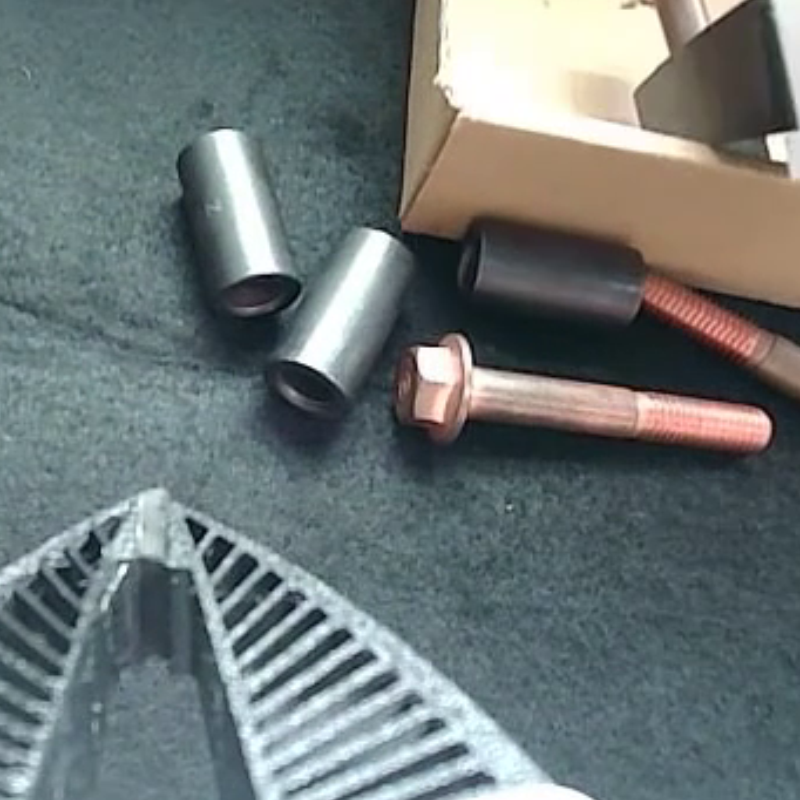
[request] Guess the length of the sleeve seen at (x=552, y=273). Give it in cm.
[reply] 3.4cm.
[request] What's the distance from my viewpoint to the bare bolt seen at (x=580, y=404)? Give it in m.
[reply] 0.189m.
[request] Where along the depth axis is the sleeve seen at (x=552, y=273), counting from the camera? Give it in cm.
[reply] 19.6cm.
